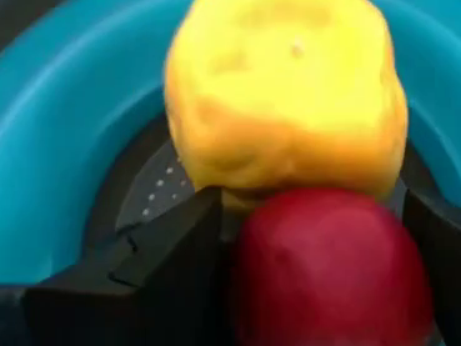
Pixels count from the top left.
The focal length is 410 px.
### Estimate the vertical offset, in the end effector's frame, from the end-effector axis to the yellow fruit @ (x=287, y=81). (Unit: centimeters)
3.3cm up.

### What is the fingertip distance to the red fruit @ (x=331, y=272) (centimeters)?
2.9cm.

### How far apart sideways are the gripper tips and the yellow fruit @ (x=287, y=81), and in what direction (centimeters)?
0.7cm to the left.

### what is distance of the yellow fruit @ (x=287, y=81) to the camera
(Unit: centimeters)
9.7cm.

